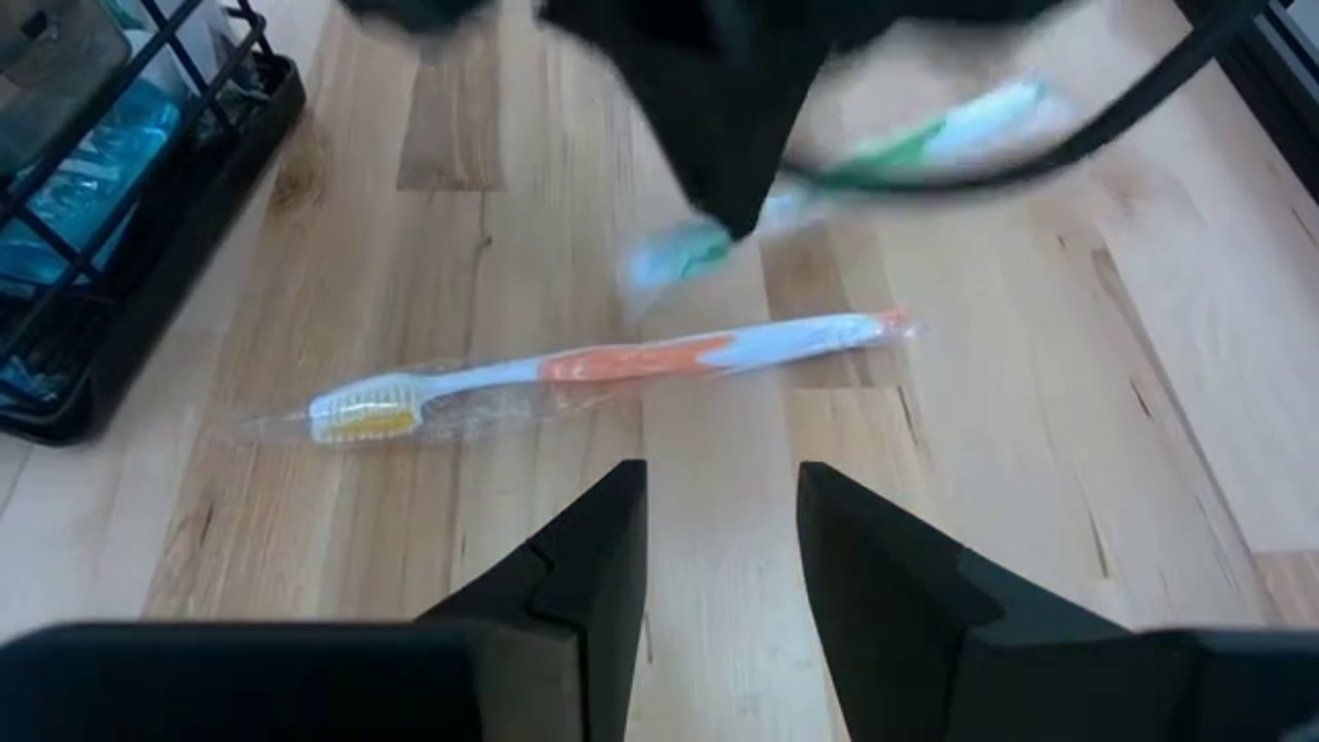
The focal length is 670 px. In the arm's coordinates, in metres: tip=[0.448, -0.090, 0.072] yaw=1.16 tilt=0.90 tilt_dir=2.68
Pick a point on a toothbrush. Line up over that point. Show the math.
Toothbrush: at (374, 411)
Spot straight below the gripper: (682, 600)
Error right in the picture ≈ -0.090 m
Error up in the picture ≈ 0.051 m
Picture right, in the arm's axes = (cos(yaw), sin(yaw)) = (cos(1.16), sin(1.16)) = (0.399, 0.917)
Picture up, in the arm's axes = (-sin(yaw), cos(yaw)) = (-0.917, 0.399)
Move = error right × picture right + error up × picture up = -0.090 × (0.399, 0.917) + 0.051 × (-0.917, 0.399) = (-0.083, -0.062) m
Goal = tip + move = (0.448, -0.090) + (-0.083, -0.062) = (0.365, -0.152) m
Length of the move = √((-0.083)² + (-0.062)²) = 0.104 m
Already lined up (within 0.02 m)? 0.104 ≥ 0.02, so no
